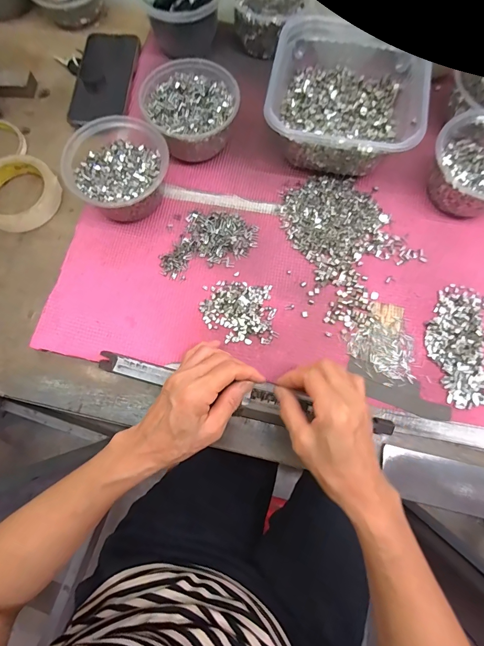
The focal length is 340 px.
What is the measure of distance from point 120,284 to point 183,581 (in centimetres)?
35.1

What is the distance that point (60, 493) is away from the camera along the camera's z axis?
0.298 meters

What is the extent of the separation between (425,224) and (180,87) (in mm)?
345

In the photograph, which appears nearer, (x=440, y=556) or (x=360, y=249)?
(x=360, y=249)

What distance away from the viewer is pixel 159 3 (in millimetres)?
462

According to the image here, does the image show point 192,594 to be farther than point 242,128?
No

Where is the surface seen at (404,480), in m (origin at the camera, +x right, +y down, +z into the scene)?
(0.164, 0.161, 0.339)

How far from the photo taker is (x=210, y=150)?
0.430 meters

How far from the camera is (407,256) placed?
414 mm

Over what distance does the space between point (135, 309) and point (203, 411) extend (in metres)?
0.160

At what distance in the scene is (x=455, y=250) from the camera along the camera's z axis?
417 mm

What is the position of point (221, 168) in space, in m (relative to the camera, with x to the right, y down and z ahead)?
(-0.029, -0.199, 0.455)

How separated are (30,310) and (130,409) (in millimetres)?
171

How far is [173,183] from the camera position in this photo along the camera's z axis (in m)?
0.444

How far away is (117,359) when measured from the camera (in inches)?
14.41

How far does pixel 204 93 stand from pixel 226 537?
2.006 ft

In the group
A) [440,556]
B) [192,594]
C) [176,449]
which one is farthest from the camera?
[440,556]

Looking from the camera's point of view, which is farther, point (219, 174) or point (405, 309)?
point (219, 174)

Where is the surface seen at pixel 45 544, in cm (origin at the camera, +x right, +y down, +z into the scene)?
(-17.3, 19.4, 28.2)

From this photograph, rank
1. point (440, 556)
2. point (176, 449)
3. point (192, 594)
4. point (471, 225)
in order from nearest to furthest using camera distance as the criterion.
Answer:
1. point (176, 449)
2. point (192, 594)
3. point (471, 225)
4. point (440, 556)

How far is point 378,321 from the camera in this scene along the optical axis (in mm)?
388

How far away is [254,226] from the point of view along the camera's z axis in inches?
16.75

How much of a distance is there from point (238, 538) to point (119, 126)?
58.4cm
